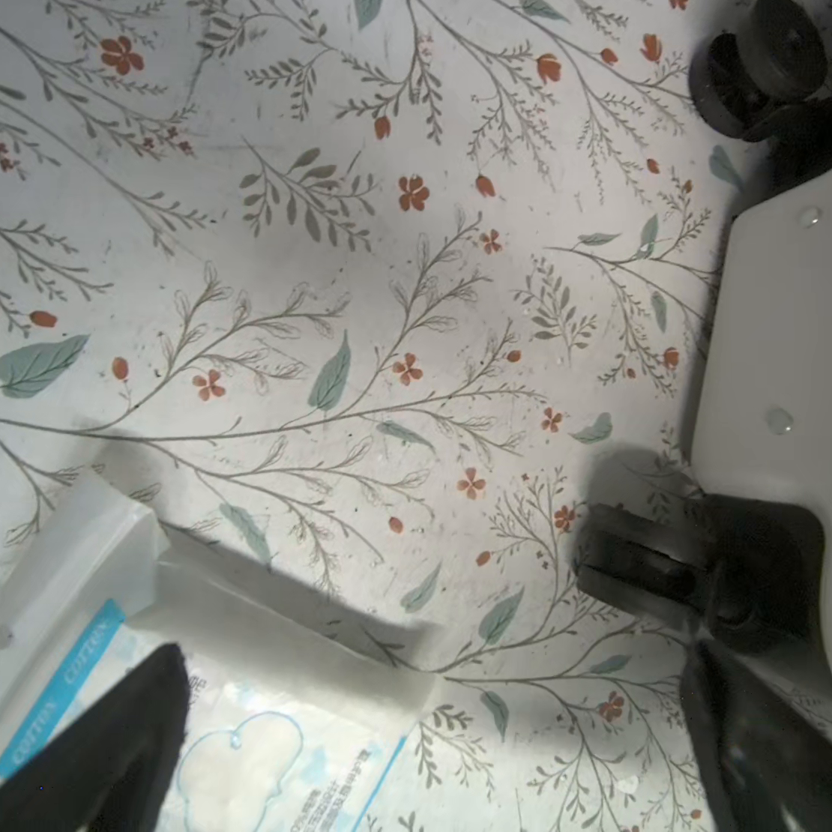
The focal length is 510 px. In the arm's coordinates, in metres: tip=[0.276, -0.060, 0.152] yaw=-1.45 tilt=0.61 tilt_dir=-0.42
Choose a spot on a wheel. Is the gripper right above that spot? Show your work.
Wheel: at (781, 46)
Spot straight below the gripper: (322, 519)
Gap right in the image ≈ 0.231 m
Gap up in the image ≈ 0.225 m
Image right, in the arm's axes = (cos(yaw), sin(yaw)) = (cos(-1.45), sin(-1.45)) = (0.121, -0.993)
Image up, in the arm's axes = (-sin(yaw), cos(yaw)) = (0.993, 0.121)
Move = gap right · image right + gap up · image up = 0.231 · (0.121, -0.993) + 0.225 · (0.993, 0.121) = (0.251, -0.202) m
Target = tip + move = (0.276, -0.060) + (0.251, -0.202) = (0.527, -0.262) m
Distance to move = √(0.251² + (-0.202)²) = 0.322 m
Lined up (within 0.02 m)? 0.322 ≥ 0.02, so no
